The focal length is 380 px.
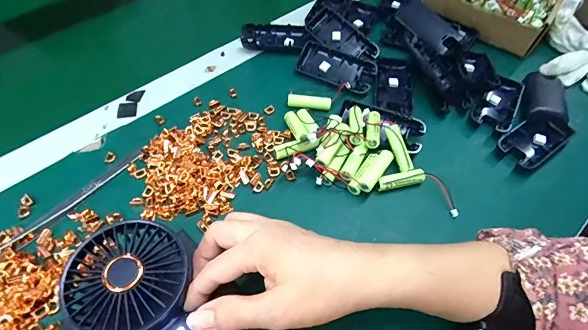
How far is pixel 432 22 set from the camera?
1.597ft

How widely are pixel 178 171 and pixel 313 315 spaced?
0.206m

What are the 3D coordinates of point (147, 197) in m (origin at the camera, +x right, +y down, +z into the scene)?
(-0.141, 0.031, 0.365)

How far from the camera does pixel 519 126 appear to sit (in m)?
0.428

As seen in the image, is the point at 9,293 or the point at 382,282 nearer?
the point at 382,282

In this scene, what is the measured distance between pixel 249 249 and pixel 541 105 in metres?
0.383

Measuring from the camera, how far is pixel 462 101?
449 mm

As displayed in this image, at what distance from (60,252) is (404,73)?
41.7cm

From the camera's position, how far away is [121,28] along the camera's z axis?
1.056 meters

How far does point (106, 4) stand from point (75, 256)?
3.075ft

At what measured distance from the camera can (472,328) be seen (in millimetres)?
279

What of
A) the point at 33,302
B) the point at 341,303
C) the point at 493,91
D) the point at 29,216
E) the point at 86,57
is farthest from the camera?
the point at 86,57

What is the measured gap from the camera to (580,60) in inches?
19.58

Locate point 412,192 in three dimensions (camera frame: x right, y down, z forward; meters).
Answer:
(0.123, 0.029, 0.393)

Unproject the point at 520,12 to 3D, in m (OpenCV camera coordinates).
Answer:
(0.293, -0.197, 0.490)

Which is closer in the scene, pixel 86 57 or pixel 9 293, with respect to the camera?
pixel 9 293

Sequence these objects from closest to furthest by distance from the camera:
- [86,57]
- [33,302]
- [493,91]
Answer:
[33,302]
[493,91]
[86,57]

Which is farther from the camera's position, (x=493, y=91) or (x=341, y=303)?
(x=493, y=91)

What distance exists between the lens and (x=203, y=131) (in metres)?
0.411

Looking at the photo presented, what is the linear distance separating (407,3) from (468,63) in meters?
0.124

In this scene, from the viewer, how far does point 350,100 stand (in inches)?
17.20

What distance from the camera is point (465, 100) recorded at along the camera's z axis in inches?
17.66
